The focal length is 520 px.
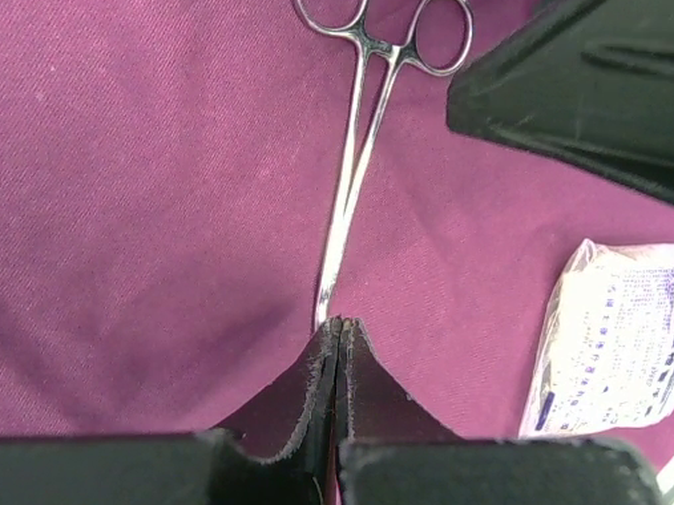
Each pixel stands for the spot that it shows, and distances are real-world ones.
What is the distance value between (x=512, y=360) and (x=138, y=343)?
5.91 inches

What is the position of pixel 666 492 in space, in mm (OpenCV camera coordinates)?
(203, 148, 307)

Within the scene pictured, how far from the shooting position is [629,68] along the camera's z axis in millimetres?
92

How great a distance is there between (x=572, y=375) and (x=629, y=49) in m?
0.16

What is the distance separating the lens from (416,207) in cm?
18.1

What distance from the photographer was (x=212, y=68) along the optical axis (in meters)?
0.14

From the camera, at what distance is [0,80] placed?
0.12 meters

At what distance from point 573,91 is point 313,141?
0.266 feet

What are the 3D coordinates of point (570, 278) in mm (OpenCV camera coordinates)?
(96, 11, 207)

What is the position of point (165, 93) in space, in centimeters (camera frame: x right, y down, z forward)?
(-4.6, -4.2, 14.0)

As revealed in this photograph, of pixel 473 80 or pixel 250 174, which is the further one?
pixel 250 174

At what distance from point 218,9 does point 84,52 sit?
0.04 meters

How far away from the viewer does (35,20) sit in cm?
12.5

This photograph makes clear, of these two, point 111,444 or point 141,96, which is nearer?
point 111,444

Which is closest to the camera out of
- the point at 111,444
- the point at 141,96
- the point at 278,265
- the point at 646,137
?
the point at 111,444

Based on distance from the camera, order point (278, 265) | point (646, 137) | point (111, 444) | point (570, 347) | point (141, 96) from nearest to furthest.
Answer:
point (111, 444), point (646, 137), point (141, 96), point (278, 265), point (570, 347)

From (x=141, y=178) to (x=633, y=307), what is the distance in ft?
0.64

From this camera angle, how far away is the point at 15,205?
13.3 cm

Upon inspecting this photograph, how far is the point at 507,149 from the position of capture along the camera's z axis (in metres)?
0.19

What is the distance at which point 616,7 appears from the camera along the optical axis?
3.47 inches

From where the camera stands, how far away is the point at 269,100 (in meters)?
0.15

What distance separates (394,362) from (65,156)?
12.7 cm

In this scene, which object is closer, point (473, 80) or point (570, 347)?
point (473, 80)
